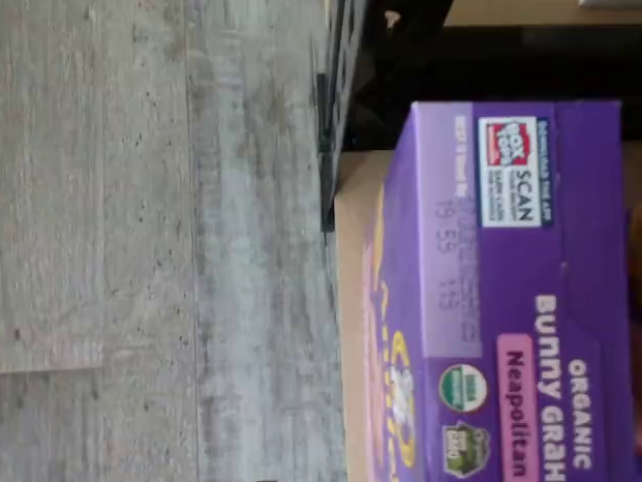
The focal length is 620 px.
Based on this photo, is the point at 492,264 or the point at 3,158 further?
the point at 3,158

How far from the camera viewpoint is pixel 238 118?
42.4 cm

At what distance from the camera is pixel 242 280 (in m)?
0.406

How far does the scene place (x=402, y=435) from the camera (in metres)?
0.162

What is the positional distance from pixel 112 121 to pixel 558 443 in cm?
36.7

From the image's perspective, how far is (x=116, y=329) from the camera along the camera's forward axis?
0.397 metres

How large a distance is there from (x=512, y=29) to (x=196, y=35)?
0.748 ft

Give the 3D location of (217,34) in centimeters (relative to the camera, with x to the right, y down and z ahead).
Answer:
(-7.1, -14.1, 43.4)

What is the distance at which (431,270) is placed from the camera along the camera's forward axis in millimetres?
135

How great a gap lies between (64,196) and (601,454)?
0.368 m

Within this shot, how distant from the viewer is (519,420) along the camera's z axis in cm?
12.9

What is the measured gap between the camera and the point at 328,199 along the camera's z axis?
36.9 cm

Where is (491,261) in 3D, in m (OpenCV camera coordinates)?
(0.037, 0.004, 0.134)

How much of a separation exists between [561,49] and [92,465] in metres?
0.349

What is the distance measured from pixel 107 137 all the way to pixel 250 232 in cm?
11.4

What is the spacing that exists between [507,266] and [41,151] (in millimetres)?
364

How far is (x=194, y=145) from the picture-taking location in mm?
420

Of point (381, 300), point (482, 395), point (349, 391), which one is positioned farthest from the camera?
point (349, 391)

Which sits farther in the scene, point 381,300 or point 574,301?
point 381,300

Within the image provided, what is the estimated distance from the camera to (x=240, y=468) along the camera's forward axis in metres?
0.386

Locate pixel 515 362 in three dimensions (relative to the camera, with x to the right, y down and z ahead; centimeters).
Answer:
(4.1, 2.6, 13.1)

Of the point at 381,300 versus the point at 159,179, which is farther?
the point at 159,179

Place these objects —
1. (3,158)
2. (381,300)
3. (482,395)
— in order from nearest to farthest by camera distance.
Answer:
(482,395) → (381,300) → (3,158)
